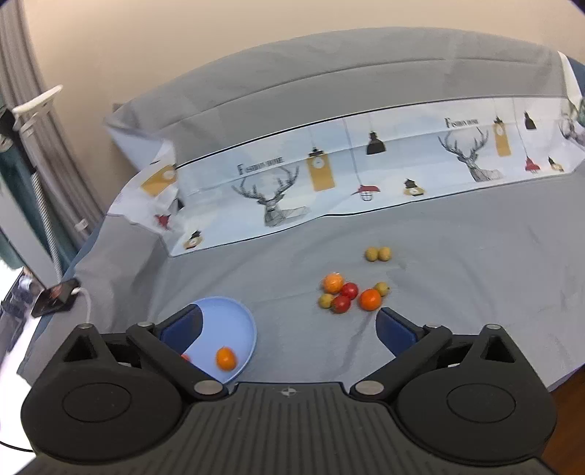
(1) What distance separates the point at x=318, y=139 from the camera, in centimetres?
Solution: roughly 69.4 cm
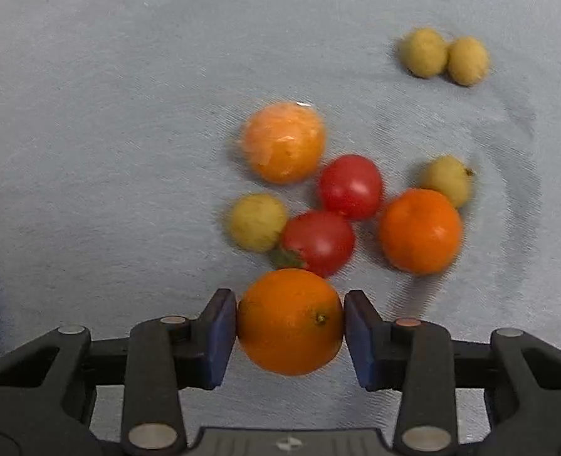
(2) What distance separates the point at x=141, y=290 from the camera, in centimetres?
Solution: roughly 19.8 cm
